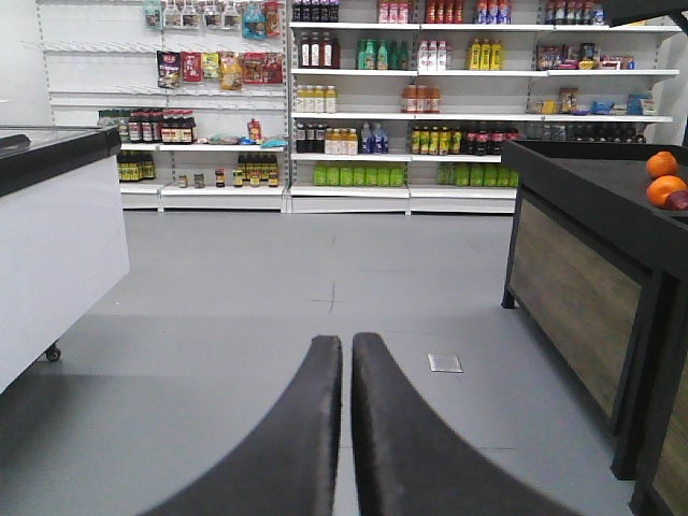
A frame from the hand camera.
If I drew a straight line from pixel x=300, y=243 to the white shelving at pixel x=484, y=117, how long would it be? Around 1.66 meters.
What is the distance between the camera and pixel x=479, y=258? It's about 3.05 meters away.
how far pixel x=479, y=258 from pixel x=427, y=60 I get 1.54 meters.
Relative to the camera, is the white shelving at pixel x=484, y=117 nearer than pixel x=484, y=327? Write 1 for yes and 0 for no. 0
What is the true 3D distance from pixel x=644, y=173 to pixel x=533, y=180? 0.33 meters or so.
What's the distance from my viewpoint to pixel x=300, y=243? Pixel x=300, y=243 sits about 3.27 meters away.
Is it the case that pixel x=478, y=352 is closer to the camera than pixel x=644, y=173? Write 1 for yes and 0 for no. 0
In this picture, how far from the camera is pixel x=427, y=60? Somewhere near 3.74 meters.
